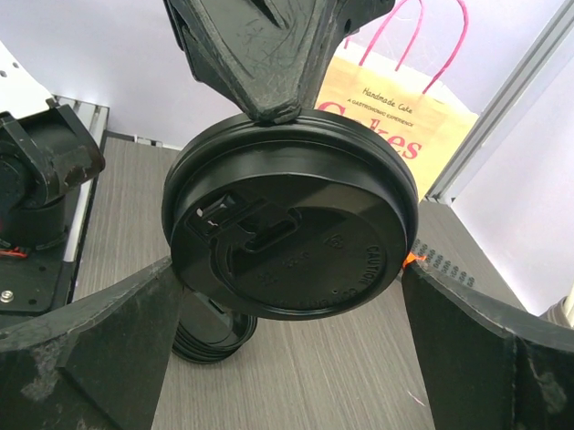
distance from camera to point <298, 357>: 438 millimeters.
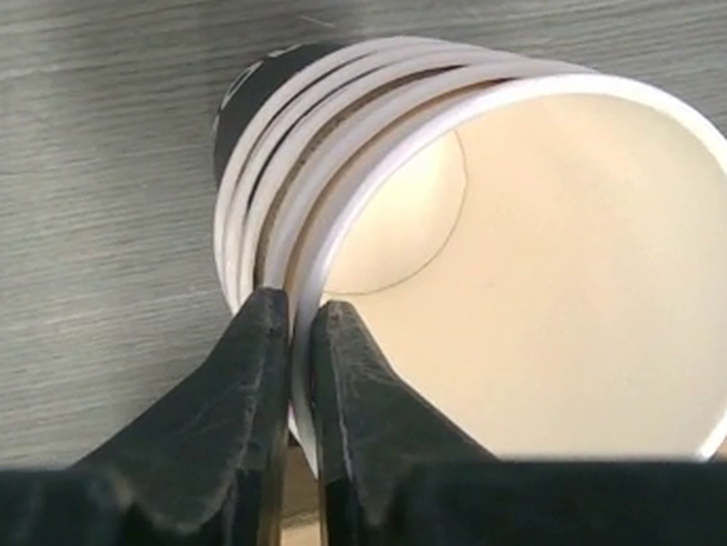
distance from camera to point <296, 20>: 299 millimeters.
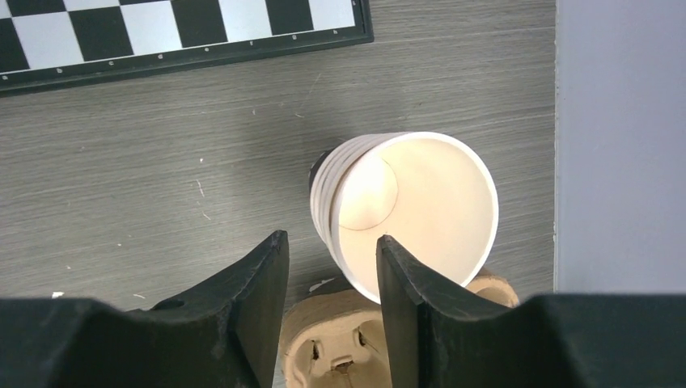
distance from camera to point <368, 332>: 314 millimeters.
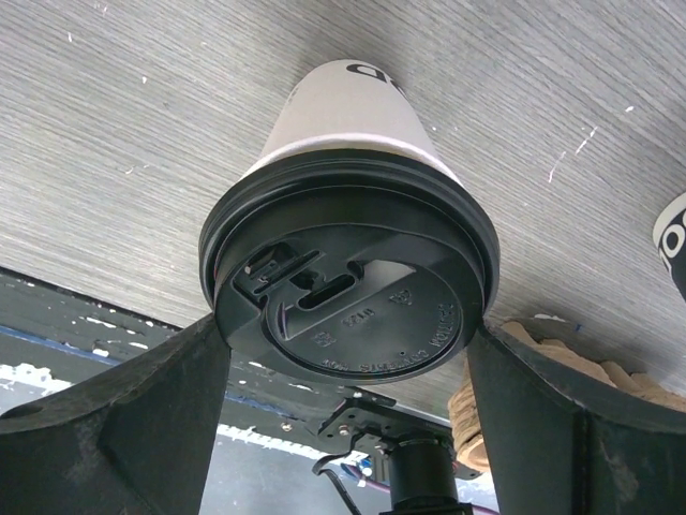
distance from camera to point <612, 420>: 63 millimeters.
